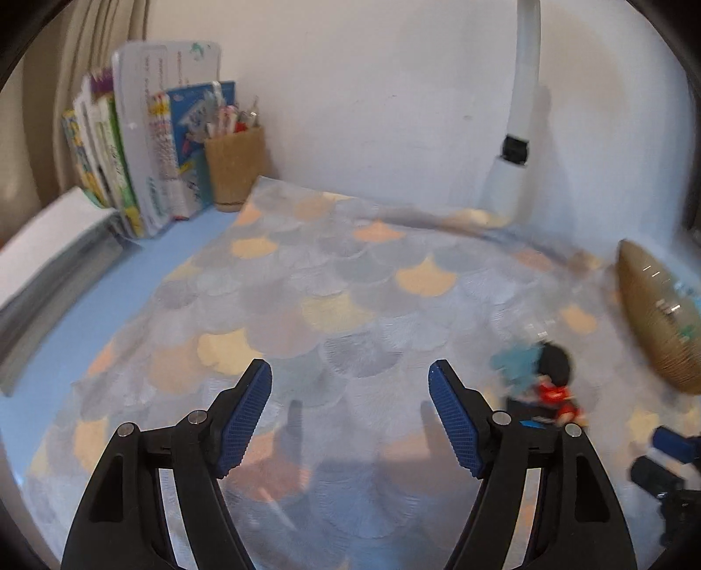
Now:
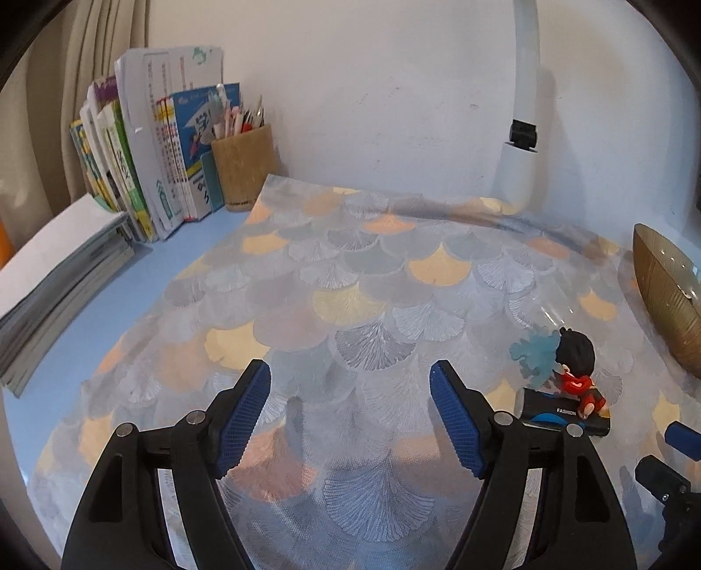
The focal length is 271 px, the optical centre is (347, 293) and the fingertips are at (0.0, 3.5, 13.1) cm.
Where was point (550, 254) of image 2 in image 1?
[534, 267]
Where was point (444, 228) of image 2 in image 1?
[432, 239]
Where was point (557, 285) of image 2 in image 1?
[540, 297]
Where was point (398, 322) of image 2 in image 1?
[385, 331]
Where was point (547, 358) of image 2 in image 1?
[526, 370]
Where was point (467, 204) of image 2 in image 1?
[456, 216]
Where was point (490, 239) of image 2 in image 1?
[476, 250]
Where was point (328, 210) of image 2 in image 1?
[318, 215]
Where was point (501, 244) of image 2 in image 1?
[487, 256]
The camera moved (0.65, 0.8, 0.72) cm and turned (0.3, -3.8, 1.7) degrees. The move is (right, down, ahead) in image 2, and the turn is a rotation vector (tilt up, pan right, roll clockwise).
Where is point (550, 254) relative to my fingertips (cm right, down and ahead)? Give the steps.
Same point in image 1: (534, 267)
Lens distortion: too large to triangulate
Depth by eye: about 22.8 cm
Right of the camera: about 21.7 cm
Down from the camera: about -4.2 cm
From the fingertips = (right, down, depth) - fingertips = (21.7, -4.2, 22.8) - (0.0, 3.5, 13.1) = (21.7, -7.7, 9.7) cm
Between the fingers? no
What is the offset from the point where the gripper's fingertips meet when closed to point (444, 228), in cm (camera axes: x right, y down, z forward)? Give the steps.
Same point in image 1: (432, 239)
Lens distortion: small
Corrected for the turn = (432, 239) rotated by (-0.3, 3.8, -1.7) degrees = (450, 236)
Shift in y = 236 - 228 = 8 px, too small to triangulate
Depth by eye: about 27.2 cm
Right of the camera: about 10.4 cm
Down from the camera: about -7.0 cm
From the fingertips = (right, down, depth) - fingertips = (10.4, -7.0, 27.2) - (0.0, 3.5, 13.1) = (10.4, -10.5, 14.1) cm
Between the fingers? no
